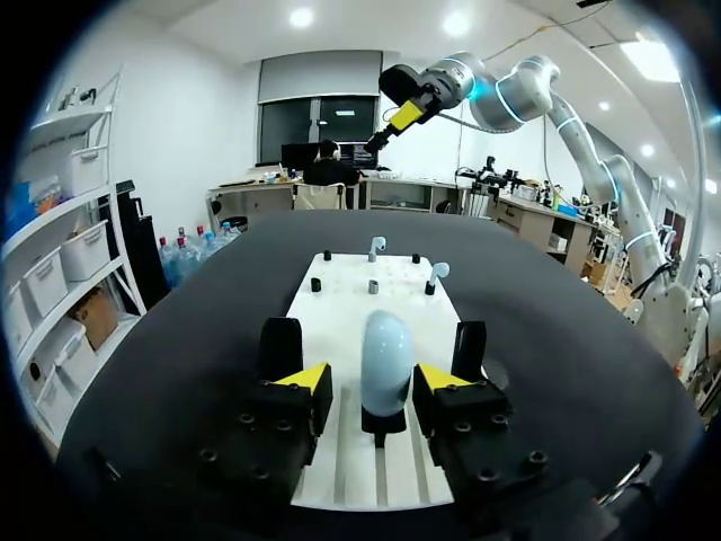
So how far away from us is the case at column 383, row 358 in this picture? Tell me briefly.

The distance between the lens and the case at column 383, row 358 is 89 millimetres.

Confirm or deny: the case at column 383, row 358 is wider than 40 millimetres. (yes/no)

no

